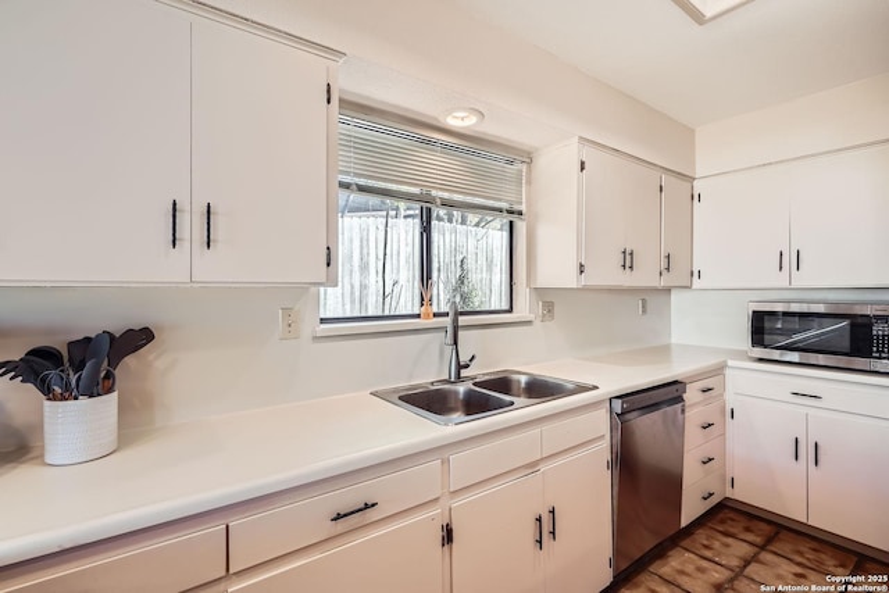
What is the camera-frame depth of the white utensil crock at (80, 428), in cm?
104.6
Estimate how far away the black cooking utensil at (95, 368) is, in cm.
108.1
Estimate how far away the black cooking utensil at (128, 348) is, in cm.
120.1
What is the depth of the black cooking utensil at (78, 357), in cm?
112.0
